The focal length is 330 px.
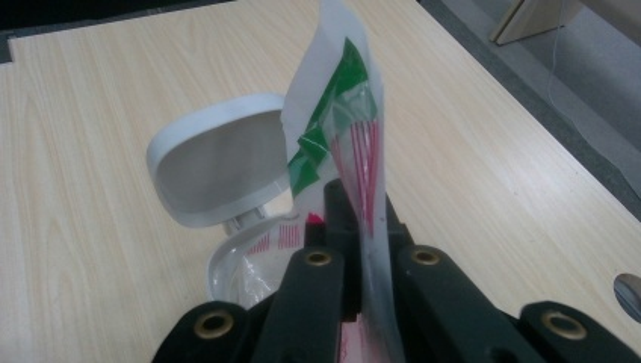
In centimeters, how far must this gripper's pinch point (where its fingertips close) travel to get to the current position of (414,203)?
23.9

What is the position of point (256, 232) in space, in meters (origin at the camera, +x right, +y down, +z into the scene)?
(-0.036, 0.029, 0.188)

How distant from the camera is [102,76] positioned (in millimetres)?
357

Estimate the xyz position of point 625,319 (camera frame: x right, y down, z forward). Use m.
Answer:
(0.285, 0.129, 0.306)

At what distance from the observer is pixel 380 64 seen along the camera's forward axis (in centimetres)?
43.0

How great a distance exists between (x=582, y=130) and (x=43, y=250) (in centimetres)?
161.8

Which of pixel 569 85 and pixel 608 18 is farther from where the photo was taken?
pixel 569 85

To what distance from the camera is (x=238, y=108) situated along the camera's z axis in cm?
13.3

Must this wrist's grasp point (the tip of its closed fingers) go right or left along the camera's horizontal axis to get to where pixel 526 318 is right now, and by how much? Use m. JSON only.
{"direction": "right", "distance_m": 0.027}

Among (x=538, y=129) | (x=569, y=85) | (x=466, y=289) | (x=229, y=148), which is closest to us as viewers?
(x=466, y=289)

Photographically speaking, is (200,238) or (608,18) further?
(608,18)

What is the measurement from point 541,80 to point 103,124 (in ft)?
5.24

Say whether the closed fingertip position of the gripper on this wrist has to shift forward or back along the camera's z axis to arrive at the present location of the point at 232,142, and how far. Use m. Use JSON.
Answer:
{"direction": "forward", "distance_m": 0.030}

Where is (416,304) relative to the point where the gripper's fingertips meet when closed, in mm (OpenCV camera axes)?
(9, 17, -51)

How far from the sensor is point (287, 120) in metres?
0.13

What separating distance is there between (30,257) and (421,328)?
31.8 cm

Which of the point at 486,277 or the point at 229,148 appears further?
the point at 486,277

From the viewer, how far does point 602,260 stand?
1.094 ft

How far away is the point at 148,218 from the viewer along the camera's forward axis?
11.31 inches

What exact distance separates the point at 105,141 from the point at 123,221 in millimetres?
91

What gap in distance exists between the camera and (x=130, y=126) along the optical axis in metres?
0.33

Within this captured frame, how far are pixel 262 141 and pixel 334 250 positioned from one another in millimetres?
93

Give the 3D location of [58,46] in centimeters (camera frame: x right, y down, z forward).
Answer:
(-29.6, -15.3, 36.9)

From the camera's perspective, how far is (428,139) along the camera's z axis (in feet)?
1.24

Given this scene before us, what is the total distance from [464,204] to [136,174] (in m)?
0.33

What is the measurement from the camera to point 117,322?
0.24 metres

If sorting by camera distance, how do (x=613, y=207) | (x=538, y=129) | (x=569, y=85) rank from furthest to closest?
(x=569, y=85) → (x=538, y=129) → (x=613, y=207)
